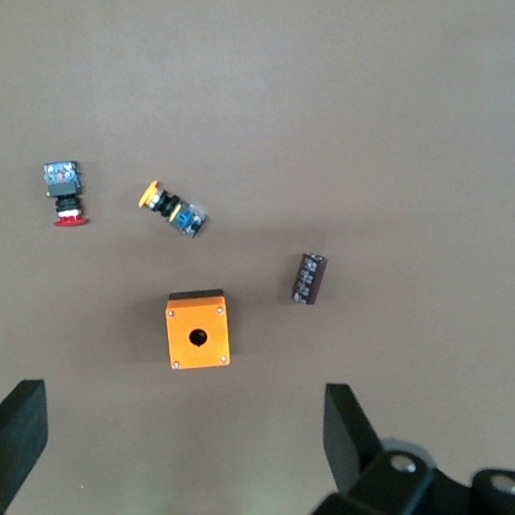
How wide is the orange box, so I know how far to open the claw?
7.2cm
Depth of the orange box from the viewer?
56.9cm
